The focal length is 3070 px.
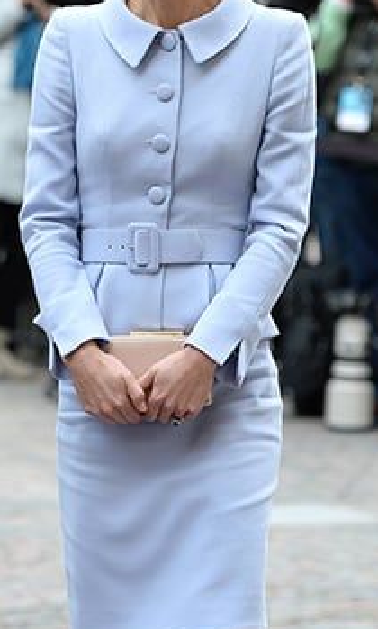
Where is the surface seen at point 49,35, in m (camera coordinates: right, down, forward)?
(-0.24, -0.47, 5.24)

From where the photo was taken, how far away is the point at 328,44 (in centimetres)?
1391

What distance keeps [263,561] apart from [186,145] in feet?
2.33

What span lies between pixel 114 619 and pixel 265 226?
2.32 feet

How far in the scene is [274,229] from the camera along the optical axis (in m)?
5.14

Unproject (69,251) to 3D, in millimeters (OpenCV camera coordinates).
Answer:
(-202, -106, 5189)

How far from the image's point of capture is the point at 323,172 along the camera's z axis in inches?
565

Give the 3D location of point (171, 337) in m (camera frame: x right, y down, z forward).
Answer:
(-0.03, 0.04, 5.06)

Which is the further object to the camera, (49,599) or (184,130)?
(49,599)

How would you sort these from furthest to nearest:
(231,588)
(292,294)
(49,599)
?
(292,294) > (49,599) > (231,588)

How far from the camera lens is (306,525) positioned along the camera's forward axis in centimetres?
1106

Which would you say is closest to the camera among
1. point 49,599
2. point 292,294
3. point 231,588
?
point 231,588

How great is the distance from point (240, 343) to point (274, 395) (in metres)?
0.22

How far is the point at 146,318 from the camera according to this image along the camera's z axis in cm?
516

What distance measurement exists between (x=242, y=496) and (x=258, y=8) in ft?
2.72

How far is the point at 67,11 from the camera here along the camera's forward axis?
5.30 m

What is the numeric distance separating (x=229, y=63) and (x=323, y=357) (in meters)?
9.30

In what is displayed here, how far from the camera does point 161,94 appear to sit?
5140 millimetres

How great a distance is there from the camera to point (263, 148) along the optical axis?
5169 millimetres

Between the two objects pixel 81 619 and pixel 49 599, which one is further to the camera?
pixel 49 599

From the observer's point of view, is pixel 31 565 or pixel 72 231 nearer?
pixel 72 231

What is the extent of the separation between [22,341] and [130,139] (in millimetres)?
11681

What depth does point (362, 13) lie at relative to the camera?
13800 millimetres
